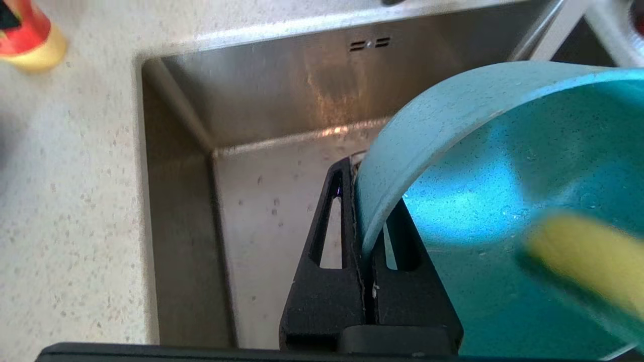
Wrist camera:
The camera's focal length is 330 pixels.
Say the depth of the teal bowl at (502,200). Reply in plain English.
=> The depth is 16.6 cm.
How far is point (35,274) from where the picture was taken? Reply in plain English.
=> It's 24.5 cm away.
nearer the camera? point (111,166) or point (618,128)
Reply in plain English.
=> Point (618,128), by the look of it.
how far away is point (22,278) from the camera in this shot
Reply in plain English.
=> It's about 24.4 cm away.
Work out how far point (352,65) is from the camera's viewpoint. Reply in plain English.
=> 41.5 cm from the camera.
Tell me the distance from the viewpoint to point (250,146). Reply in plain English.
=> Depth: 50.9 cm.
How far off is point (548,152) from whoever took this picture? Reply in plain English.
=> Point (548,152) sits about 14.9 cm away.
